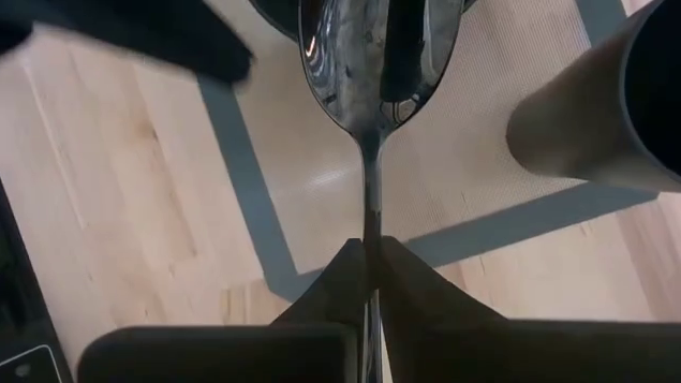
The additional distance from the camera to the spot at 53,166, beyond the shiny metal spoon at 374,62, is 8 in.
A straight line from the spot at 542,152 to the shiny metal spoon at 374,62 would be 6 in long.
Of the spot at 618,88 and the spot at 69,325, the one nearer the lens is the spot at 618,88.
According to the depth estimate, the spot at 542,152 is 8 in from the camera.
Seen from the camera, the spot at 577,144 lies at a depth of 6 in.
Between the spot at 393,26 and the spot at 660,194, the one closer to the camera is the spot at 393,26.
